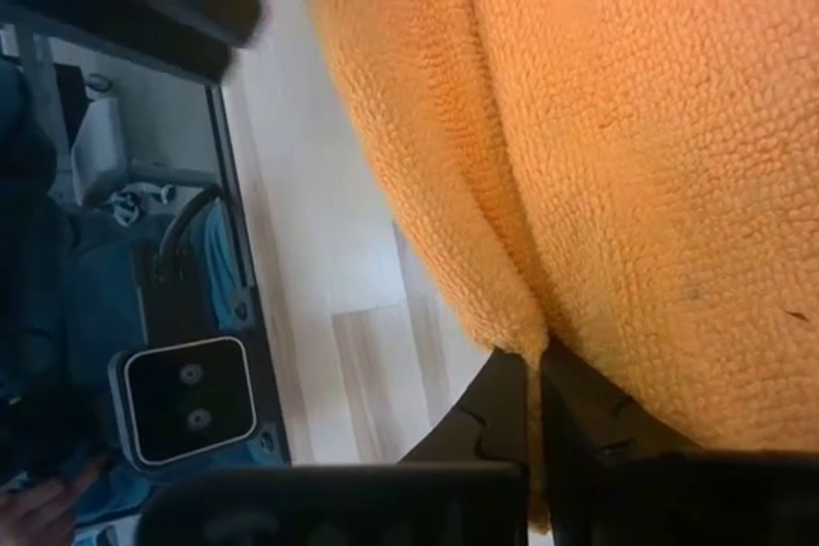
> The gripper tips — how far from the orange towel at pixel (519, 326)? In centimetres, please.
1.7 cm
